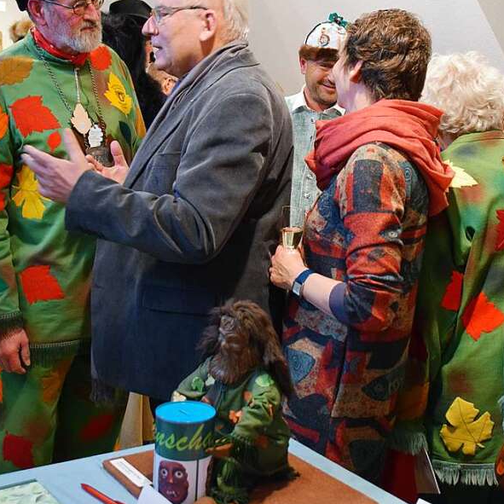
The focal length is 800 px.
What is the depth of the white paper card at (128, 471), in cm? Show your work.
Opposite edges: (114, 459), (146, 486)
True span ~ 6.0 cm
Span in pixels = sqrt((146 - 114)**2 + (486 - 459)**2) = 42 px
Depth = focal length * true span / span in pixels = 800 * 6.0 / 42 = 114.3 cm
